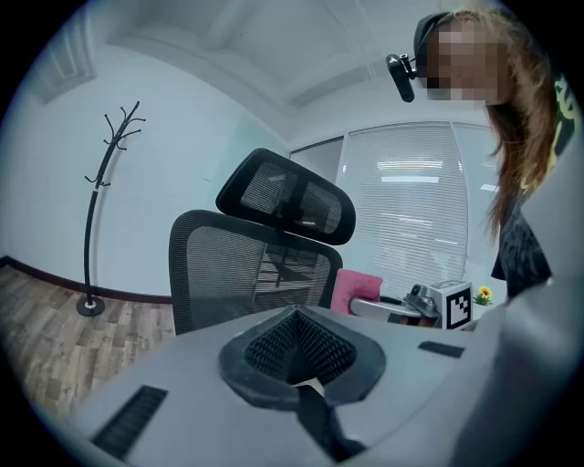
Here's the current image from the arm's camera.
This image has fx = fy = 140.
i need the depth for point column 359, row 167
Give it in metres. Around 1.171m.
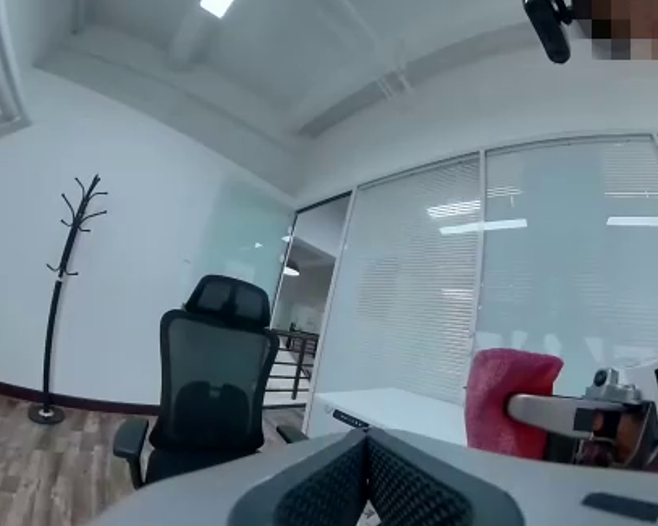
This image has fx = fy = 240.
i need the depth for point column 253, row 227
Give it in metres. Around 2.501m.
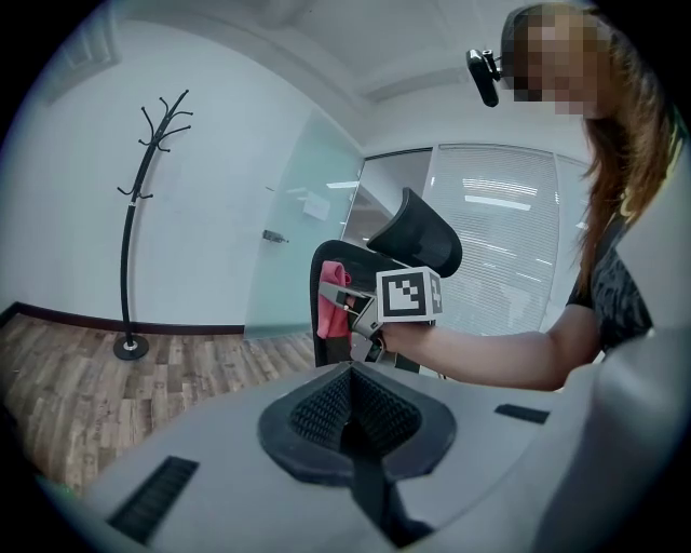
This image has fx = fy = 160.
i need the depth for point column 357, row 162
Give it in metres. Around 1.755m.
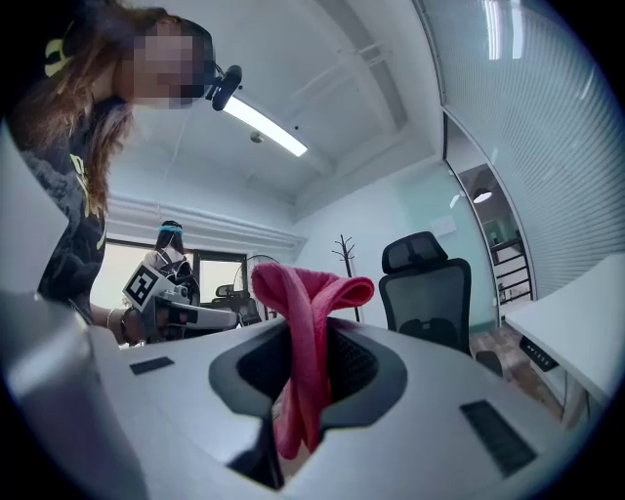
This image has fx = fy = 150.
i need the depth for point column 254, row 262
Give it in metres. Around 2.617m.
